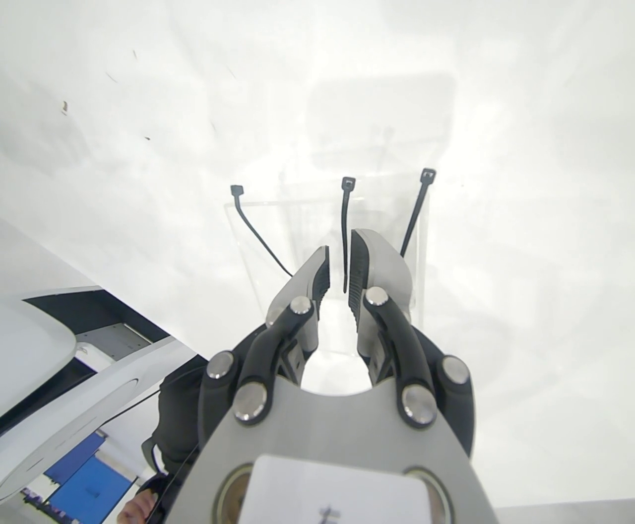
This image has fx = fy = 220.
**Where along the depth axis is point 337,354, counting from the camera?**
I'd say 19 centimeters.

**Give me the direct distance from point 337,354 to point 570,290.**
My estimate is 16 centimeters.

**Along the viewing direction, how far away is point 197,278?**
I'd say 21 centimeters.

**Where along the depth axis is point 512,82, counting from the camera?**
9 centimeters from the camera.

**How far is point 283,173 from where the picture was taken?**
Estimated at 14 centimeters.

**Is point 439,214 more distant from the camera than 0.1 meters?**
yes

